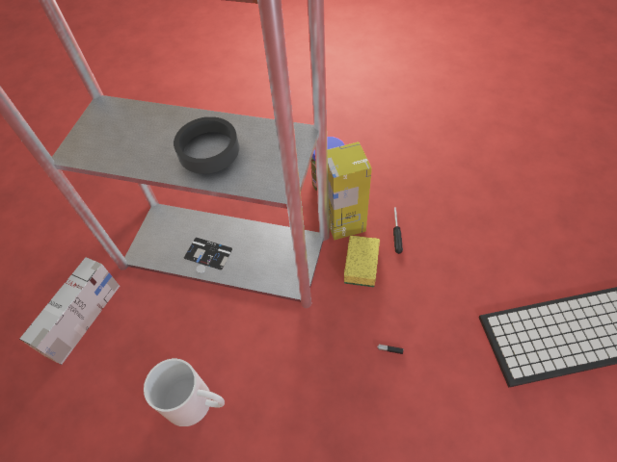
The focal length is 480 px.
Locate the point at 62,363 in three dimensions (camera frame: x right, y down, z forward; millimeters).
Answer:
(-445, 239, 872)

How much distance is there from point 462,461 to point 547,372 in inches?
8.26

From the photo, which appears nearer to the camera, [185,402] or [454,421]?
[185,402]

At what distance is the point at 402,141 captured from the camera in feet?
3.73

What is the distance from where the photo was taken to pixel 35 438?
31.64 inches

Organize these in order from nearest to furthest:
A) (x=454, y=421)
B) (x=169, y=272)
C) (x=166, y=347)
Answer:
(x=454, y=421)
(x=166, y=347)
(x=169, y=272)

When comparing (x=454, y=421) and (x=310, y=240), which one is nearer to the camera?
(x=454, y=421)

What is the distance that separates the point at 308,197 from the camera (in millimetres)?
1056

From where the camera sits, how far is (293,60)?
1322mm

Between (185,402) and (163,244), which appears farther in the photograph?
(163,244)

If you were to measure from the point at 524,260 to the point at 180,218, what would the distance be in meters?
0.71

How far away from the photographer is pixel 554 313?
866mm

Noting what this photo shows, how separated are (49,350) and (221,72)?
82.2 cm

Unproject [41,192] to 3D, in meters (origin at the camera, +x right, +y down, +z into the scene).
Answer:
(-0.608, -0.087, 1.101)

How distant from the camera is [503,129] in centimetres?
114.0

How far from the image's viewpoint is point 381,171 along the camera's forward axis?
1087mm

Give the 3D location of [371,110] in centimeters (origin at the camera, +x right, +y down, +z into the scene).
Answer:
(15.7, -30.0, 119.8)

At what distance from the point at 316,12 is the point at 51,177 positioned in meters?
0.47

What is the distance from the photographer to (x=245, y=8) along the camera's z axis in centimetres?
147.1

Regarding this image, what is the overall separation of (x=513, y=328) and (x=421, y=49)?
0.82m

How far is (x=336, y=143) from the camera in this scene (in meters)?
0.99

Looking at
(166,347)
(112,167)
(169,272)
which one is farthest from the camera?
(169,272)

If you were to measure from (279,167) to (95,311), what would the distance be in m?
0.48
